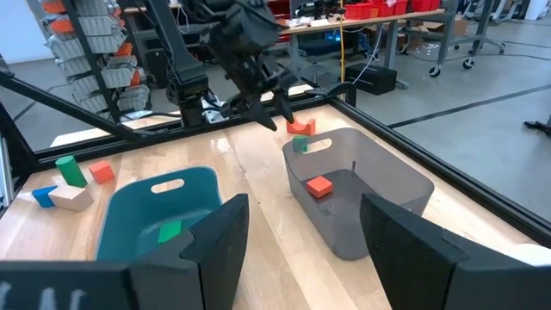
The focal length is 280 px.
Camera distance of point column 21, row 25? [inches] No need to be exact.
137 inches.
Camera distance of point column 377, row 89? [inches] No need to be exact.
105 inches.
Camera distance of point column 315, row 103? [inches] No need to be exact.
29 inches.
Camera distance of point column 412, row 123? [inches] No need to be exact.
85 inches.
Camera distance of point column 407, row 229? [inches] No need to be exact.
3 inches.
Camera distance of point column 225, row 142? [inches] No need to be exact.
25 inches.
